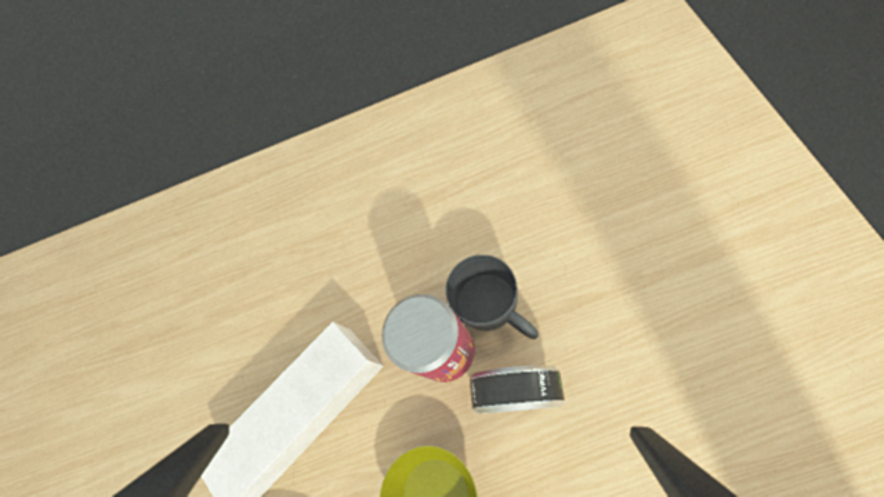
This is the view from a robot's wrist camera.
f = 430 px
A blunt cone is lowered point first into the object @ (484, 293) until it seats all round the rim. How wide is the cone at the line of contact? 0.069m
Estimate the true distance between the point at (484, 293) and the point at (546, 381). 0.135m
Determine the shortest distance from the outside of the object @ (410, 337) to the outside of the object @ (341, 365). 0.038m
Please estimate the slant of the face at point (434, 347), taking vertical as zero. 90 degrees
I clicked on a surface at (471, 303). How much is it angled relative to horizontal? 0 degrees
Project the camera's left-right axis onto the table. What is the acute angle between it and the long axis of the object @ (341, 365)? 46 degrees
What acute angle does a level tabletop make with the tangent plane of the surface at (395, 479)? 68 degrees
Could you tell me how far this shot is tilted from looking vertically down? 24 degrees
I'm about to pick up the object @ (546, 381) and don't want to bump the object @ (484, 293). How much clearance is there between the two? 0.029m
